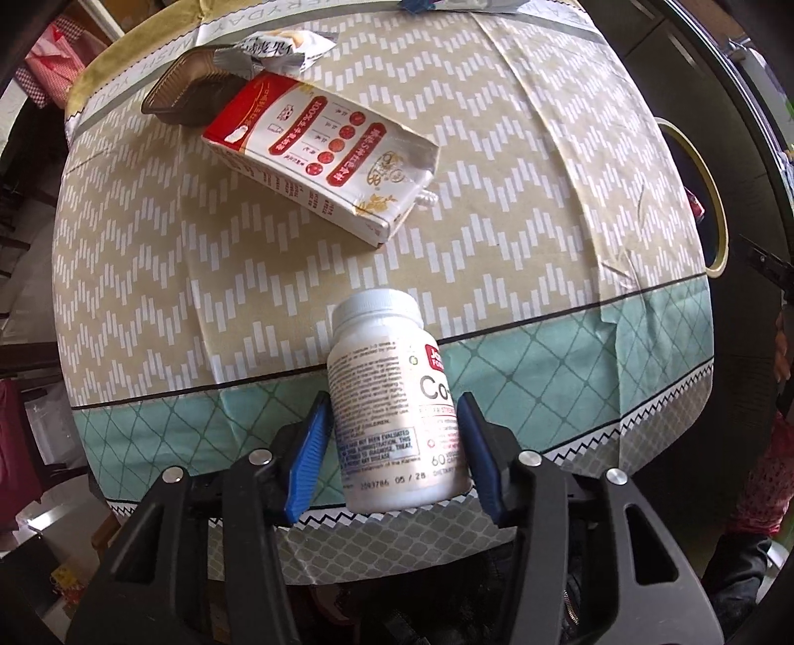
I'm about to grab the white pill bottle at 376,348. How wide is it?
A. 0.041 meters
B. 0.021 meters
A. 0.041 meters

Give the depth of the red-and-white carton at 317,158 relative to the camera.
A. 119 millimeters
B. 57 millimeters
A. 119 millimeters

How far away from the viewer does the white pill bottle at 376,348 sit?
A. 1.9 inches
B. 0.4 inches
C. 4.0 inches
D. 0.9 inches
C. 4.0 inches

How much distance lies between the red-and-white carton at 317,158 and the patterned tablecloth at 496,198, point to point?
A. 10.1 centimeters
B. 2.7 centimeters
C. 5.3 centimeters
A. 10.1 centimeters

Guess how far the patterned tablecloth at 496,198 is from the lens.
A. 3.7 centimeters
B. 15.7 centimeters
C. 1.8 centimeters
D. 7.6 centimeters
B. 15.7 centimeters

